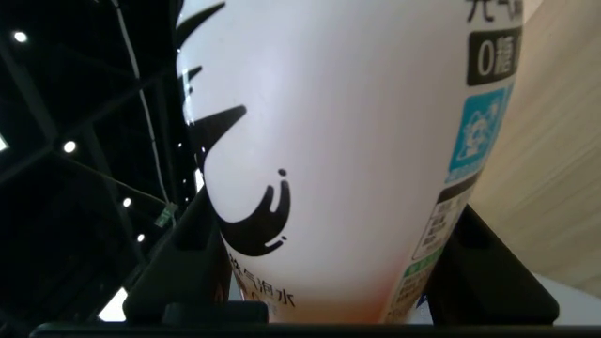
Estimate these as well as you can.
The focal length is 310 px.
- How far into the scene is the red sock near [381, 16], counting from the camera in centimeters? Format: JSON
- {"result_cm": null}
